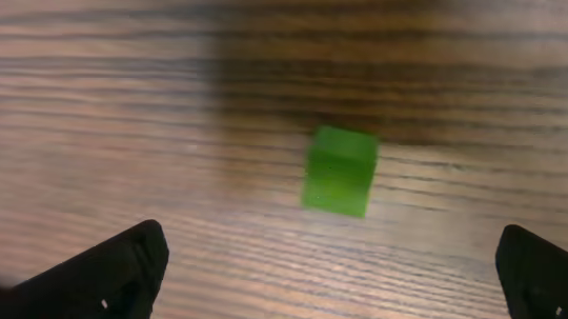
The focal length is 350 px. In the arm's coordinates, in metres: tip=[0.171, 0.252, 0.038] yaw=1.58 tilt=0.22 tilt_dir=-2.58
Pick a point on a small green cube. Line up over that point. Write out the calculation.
Small green cube: pixel (341, 172)
Going straight down, the gripper lands at: (341, 191)
Error right in the image ≈ -0.001 m
Error up in the image ≈ 0.008 m
Image right, in the arm's axes = (cos(yaw), sin(yaw)) = (cos(1.58), sin(1.58)) = (-0.009, 1.000)
Image up, in the arm's axes = (-sin(yaw), cos(yaw)) = (-1.000, -0.009)
Move = error right * image right + error up * image up = -0.001 * (-0.009, 1.000) + 0.008 * (-1.000, -0.009) = (-0.008, -0.001) m
Goal = tip + move = (0.171, 0.252) + (-0.008, -0.001) = (0.163, 0.251) m
Distance to move = sqrt((-0.008)^2 + (-0.001)^2) = 0.008 m
Lined up before the move (within 0.02 m)? 0.008 < 0.02, so yes
